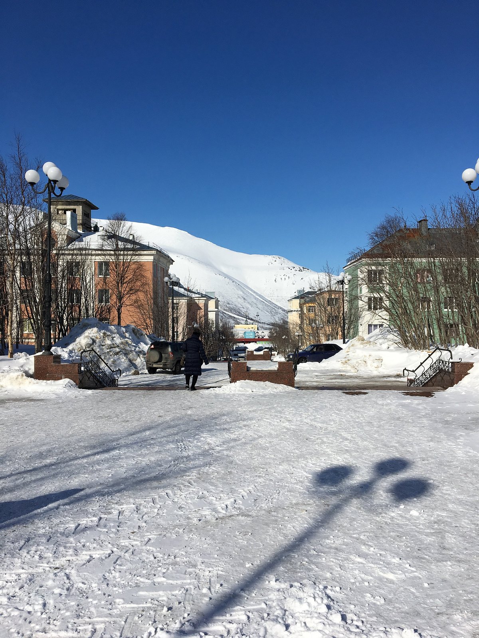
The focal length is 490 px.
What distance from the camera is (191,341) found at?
13922 millimetres

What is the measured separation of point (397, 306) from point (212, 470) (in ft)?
96.2

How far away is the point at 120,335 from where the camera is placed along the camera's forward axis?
2556cm

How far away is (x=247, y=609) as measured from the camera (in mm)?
3012

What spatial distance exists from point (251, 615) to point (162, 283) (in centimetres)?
5447

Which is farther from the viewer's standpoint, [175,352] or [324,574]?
[175,352]

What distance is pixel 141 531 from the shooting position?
4180 mm

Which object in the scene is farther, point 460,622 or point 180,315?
point 180,315

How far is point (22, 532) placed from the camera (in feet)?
13.7

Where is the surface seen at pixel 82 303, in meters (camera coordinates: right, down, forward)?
(-13.33, -1.34, 41.81)

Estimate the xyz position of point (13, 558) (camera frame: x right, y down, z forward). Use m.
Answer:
(-1.70, 1.80, 3.69)

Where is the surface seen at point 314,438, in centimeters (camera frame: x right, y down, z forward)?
(118, 188, 772)

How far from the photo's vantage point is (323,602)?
3.07 meters

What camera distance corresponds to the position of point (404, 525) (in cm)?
436

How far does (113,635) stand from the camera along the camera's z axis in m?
2.77

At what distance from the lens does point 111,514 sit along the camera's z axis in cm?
455

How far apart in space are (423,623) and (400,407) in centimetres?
808

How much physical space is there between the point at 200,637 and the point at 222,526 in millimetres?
1574

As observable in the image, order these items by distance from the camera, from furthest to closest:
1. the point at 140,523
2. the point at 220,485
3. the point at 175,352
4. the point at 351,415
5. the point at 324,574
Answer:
the point at 175,352, the point at 351,415, the point at 220,485, the point at 140,523, the point at 324,574

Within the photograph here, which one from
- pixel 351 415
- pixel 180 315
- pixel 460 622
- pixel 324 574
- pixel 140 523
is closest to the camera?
pixel 460 622

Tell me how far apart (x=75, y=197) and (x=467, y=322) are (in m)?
50.0

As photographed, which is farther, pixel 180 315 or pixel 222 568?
pixel 180 315

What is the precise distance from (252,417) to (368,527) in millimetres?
5252
